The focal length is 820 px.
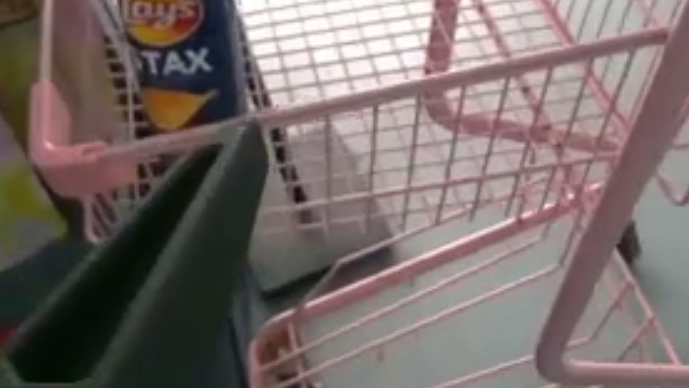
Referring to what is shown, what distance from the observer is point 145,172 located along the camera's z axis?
51.1 centimetres

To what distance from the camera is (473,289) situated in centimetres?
123.2

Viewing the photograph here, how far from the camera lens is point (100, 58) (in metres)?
0.678

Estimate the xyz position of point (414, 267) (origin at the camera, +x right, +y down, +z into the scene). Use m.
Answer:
(0.100, 0.103, 1.168)

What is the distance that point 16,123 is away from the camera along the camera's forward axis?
30.80 inches

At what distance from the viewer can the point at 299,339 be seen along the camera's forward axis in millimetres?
1131

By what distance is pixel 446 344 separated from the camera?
1.189 m

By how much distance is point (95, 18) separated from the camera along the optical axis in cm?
69.5

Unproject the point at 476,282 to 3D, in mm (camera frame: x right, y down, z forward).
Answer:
(200, 134, 1238)

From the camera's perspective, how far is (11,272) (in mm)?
732

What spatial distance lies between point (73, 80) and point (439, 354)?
722 millimetres

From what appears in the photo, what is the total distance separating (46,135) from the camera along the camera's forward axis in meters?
0.510

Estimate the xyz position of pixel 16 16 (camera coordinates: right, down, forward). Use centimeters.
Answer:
(-26.8, -15.0, 75.1)
